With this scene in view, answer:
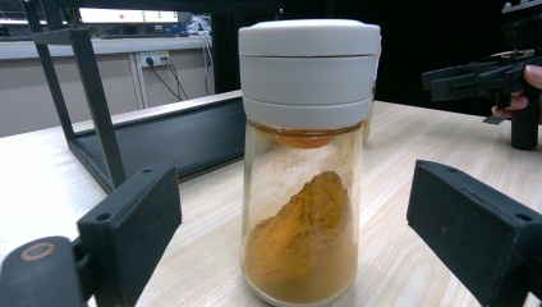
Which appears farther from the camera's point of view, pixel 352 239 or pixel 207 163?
pixel 207 163

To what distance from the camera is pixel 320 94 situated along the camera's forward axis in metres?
0.092

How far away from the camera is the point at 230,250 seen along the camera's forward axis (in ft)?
0.610

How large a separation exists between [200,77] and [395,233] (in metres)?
1.697

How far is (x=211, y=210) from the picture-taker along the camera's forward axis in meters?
0.230

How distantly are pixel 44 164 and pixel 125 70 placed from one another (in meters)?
1.269

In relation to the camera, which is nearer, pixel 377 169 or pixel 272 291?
pixel 272 291

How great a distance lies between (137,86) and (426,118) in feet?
4.635

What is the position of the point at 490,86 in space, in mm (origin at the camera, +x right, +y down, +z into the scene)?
(233, -72, 292)

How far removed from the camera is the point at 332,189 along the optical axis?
112mm

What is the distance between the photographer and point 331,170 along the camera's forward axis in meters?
0.109

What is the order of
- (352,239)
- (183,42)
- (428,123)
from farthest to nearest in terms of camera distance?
(183,42)
(428,123)
(352,239)

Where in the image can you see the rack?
(159,136)

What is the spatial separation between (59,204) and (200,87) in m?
1.599

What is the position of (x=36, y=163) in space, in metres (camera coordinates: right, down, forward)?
(-0.265, 0.010, 0.312)

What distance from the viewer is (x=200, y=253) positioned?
0.183 meters

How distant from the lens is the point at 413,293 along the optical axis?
0.491 feet

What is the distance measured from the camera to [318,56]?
87 mm
